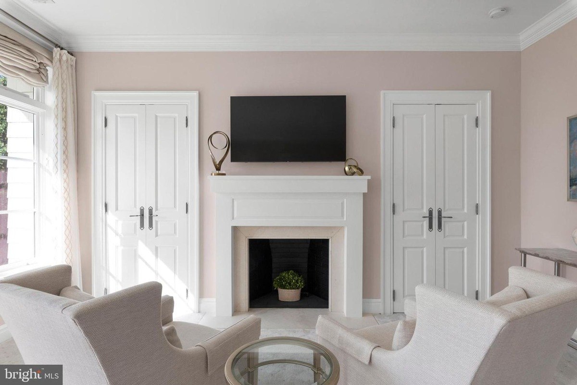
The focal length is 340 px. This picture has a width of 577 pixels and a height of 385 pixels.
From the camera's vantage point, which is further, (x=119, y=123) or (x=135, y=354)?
(x=119, y=123)

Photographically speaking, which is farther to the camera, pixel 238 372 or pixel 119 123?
pixel 119 123

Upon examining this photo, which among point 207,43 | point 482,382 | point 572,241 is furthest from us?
point 207,43

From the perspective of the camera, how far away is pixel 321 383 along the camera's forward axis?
1351 millimetres

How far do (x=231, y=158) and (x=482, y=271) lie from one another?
110 inches

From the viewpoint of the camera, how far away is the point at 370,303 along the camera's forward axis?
342cm

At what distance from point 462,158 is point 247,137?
220 centimetres

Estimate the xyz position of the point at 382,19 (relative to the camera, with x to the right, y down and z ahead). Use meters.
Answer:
(0.86, -1.58, 3.07)

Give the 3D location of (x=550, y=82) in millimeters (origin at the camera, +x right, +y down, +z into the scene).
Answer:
(2382, -995, 3047)

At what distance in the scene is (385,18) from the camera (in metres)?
3.04

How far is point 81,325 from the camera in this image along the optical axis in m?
1.10

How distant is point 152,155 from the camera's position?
11.2ft

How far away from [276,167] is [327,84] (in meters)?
1.00

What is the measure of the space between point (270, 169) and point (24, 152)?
231 centimetres

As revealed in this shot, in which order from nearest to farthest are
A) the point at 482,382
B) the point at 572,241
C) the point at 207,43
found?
the point at 482,382 < the point at 572,241 < the point at 207,43

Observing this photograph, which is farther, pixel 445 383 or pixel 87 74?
pixel 87 74

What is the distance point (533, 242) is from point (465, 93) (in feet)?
5.32

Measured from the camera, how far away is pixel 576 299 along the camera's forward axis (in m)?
1.27

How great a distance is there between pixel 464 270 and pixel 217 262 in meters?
2.50

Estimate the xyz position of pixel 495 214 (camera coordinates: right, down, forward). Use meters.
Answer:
(2.11, 0.23, 3.43)

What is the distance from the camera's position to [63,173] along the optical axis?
3.25 metres

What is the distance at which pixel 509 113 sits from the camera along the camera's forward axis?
11.2 feet

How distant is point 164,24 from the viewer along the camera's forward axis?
3137 mm
